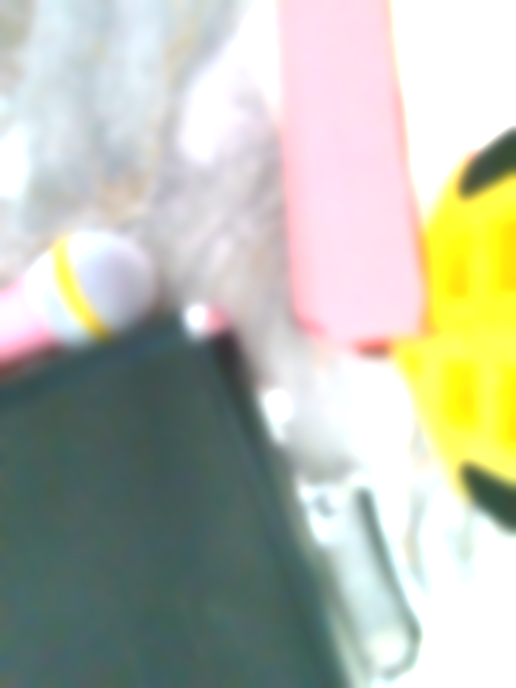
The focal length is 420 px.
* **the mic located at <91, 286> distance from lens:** 175 mm
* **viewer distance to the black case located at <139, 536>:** 158 mm
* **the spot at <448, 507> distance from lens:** 221 mm
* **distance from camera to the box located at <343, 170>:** 78 mm
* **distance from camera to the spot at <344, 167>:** 78 mm
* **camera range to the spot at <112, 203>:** 225 mm
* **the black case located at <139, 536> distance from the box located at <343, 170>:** 146 mm
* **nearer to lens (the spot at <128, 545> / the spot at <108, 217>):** the spot at <128, 545>
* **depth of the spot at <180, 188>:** 224 mm
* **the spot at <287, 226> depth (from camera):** 223 mm
